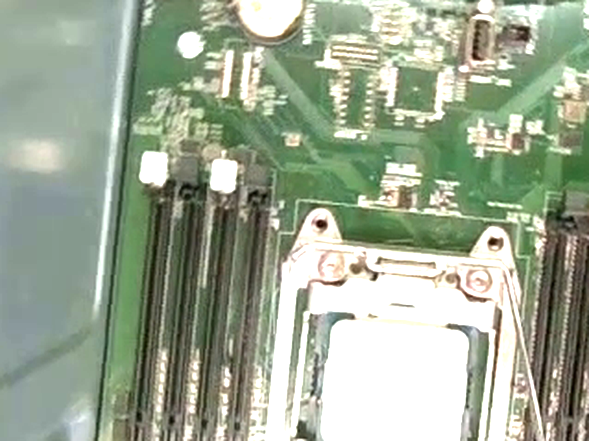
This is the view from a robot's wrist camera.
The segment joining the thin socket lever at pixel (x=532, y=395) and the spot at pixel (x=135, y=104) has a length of 15.5 centimetres.
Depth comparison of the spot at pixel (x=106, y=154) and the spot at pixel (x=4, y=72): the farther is the spot at pixel (x=106, y=154).
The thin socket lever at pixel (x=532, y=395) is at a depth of 22.7 centimetres.
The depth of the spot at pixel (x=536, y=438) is 22.9 centimetres.
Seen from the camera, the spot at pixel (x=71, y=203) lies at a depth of 20.1 centimetres.
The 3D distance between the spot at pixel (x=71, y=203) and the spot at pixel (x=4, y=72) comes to 5.4 centimetres.
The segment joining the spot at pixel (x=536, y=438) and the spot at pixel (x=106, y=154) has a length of 16.0 centimetres.
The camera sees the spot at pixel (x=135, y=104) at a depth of 23.4 centimetres.
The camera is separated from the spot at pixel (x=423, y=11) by 22.8 centimetres.
